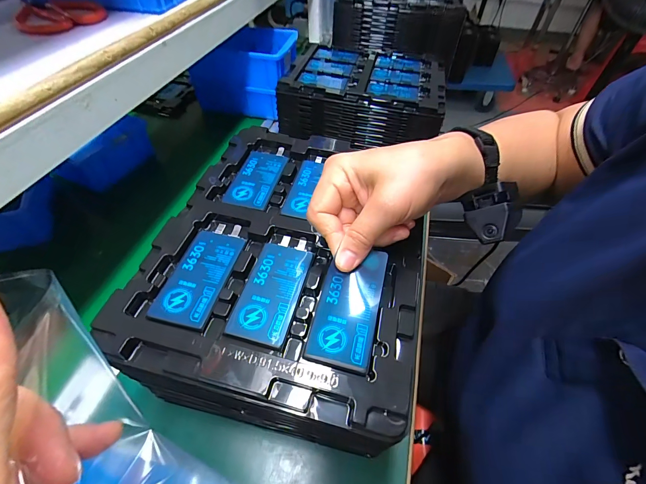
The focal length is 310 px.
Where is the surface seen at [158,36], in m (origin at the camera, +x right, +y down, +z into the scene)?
(-0.173, -0.217, 0.327)

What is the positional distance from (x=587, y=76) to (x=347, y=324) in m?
2.804

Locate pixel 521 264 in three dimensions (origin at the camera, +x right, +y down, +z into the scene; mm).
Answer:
(172, 20, 270)

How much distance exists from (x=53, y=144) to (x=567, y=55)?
2902mm

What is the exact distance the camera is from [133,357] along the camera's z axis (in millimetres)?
212

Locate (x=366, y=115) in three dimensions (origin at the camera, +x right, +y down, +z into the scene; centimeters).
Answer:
(7.2, -20.9, 51.2)

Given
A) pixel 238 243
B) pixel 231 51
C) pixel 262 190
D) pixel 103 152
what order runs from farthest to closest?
pixel 231 51
pixel 103 152
pixel 262 190
pixel 238 243

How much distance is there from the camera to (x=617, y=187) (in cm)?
21.3

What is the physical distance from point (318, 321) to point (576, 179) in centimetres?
28.4

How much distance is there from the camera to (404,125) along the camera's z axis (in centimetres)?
50.8

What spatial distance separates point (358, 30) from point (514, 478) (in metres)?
0.785

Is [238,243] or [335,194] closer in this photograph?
[335,194]

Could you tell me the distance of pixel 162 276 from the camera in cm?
24.5

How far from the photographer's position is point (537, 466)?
0.185m

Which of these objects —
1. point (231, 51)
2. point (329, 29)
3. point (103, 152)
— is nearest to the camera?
point (103, 152)

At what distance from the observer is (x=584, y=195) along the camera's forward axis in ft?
0.787

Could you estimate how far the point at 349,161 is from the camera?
0.225 meters

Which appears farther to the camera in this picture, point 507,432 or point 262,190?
point 262,190

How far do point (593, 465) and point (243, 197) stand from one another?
30.3 centimetres

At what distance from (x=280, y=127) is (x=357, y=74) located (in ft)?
0.559

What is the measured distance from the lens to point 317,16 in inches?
32.29

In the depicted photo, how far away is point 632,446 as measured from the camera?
152 mm

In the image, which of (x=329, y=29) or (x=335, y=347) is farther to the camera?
(x=329, y=29)
